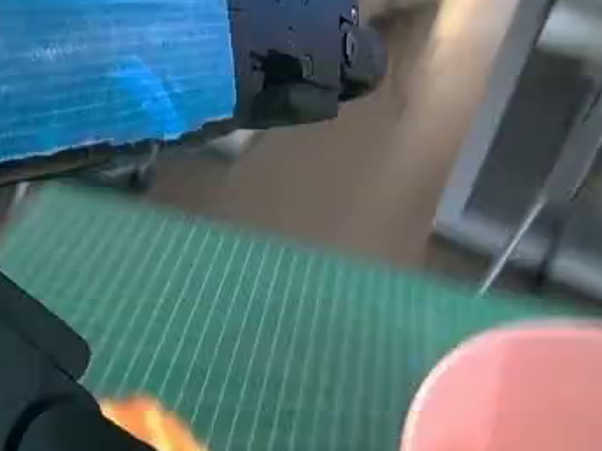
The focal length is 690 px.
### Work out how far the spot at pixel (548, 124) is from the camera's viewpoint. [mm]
1242

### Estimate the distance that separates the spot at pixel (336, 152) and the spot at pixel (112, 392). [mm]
1475

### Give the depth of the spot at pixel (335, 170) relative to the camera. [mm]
1691

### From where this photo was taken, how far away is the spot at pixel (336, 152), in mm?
1760

